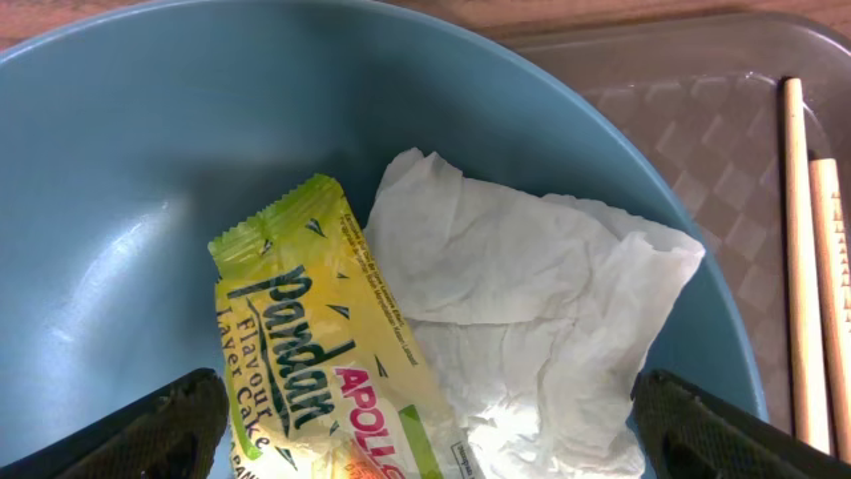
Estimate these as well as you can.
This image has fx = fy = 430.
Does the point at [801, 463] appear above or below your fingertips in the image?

below

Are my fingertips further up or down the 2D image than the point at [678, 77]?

down

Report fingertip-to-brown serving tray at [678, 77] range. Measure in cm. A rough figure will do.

14 cm

